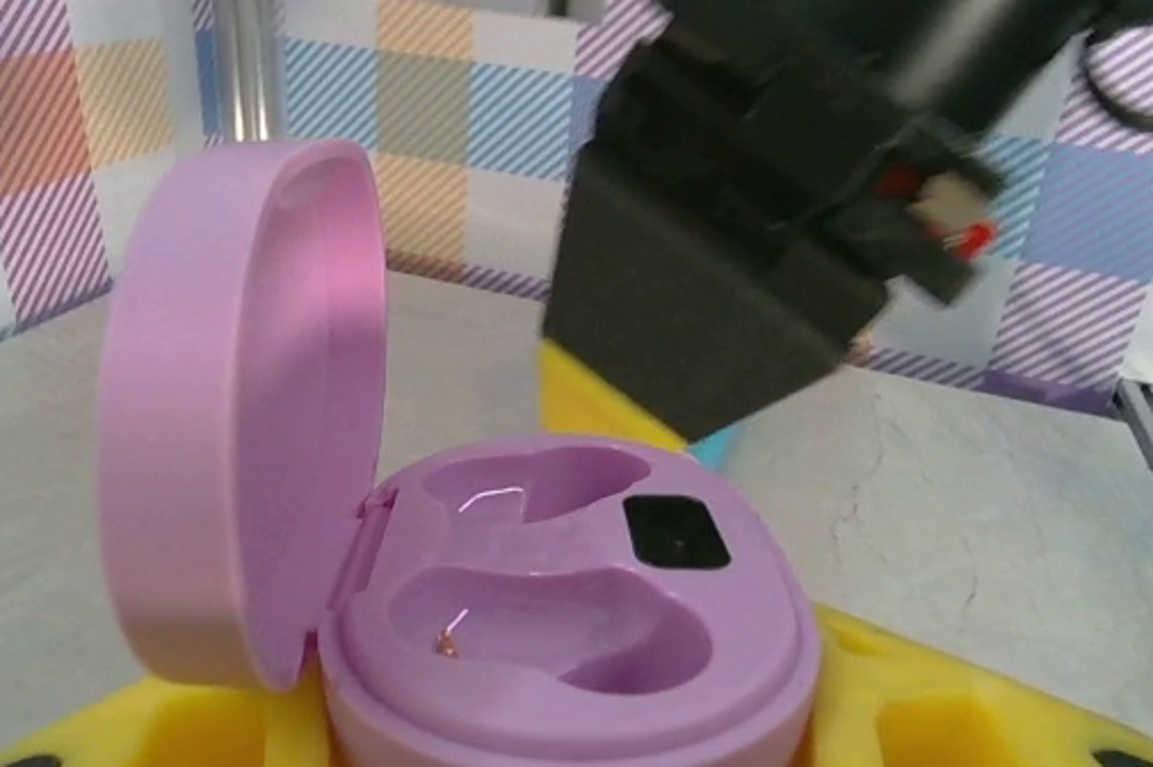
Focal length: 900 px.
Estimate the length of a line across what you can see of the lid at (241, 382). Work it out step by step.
Real span ≈ 3.7 cm
Opposite edges: (233, 682), (249, 144)
Apparent span = √((249 - 233)² + (682 - 144)²) = 538 px
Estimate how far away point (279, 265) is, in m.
0.08
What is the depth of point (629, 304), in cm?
16.2
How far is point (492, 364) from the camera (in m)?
0.60
